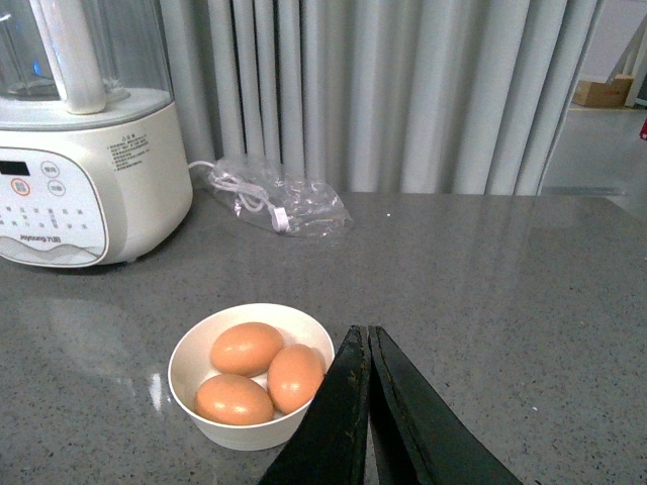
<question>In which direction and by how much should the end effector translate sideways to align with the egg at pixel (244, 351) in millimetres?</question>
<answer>left: 70 mm</answer>
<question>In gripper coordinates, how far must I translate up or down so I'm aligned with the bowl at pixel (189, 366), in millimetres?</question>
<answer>down: 160 mm</answer>
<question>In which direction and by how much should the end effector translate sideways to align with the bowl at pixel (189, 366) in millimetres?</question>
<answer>left: 110 mm</answer>
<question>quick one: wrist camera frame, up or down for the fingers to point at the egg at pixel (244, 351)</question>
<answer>down</answer>
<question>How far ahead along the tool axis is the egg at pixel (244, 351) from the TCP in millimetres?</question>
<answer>approximately 151 mm</answer>
